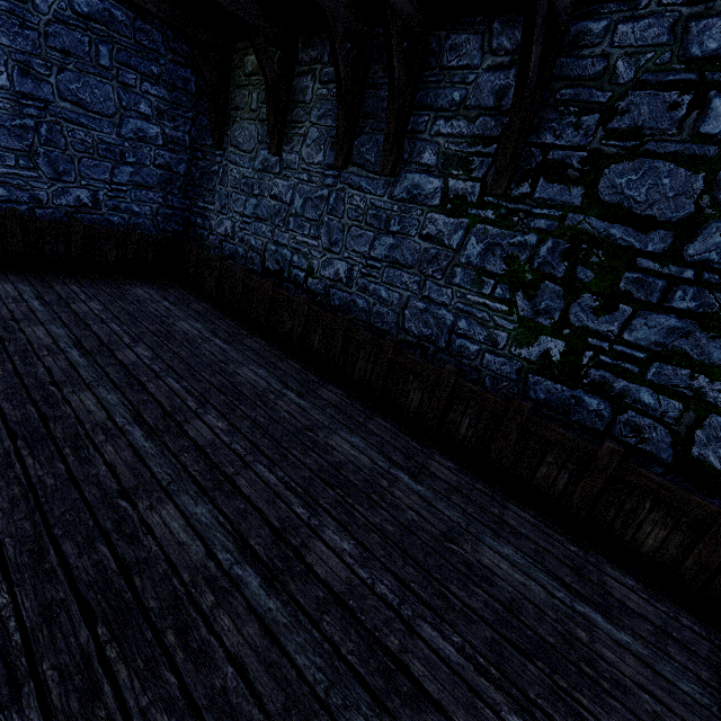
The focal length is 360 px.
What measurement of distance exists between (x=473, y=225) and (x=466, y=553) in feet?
12.4

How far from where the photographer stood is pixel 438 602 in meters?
2.76

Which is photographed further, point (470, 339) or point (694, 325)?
point (470, 339)

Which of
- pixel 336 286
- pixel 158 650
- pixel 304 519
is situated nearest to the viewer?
pixel 158 650

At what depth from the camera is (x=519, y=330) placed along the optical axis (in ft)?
14.5

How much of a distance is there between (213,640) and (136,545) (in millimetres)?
893

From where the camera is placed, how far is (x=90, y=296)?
21.6 ft

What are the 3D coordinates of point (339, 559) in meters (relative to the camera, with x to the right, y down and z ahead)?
(-0.17, 1.59, 2.89)

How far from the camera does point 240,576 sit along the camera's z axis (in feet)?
8.37

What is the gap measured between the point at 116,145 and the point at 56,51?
1491mm

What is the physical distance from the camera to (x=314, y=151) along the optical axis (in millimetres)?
6164

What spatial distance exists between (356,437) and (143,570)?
2607 mm

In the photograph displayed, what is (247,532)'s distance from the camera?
2.89 metres

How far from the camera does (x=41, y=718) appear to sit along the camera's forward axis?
5.54 ft

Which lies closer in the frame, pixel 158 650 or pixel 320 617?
pixel 158 650

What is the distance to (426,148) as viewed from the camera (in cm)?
491

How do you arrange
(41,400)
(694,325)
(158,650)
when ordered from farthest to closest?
1. (41,400)
2. (694,325)
3. (158,650)

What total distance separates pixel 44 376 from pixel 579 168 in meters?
6.32

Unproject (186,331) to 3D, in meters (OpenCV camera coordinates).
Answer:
(-3.02, -0.50, 6.25)

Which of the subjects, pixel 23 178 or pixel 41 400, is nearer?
pixel 41 400

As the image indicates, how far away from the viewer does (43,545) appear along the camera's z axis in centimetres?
240

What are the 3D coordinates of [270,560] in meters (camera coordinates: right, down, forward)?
(-0.68, 1.51, 2.72)

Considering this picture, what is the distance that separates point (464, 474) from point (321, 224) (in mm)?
4622
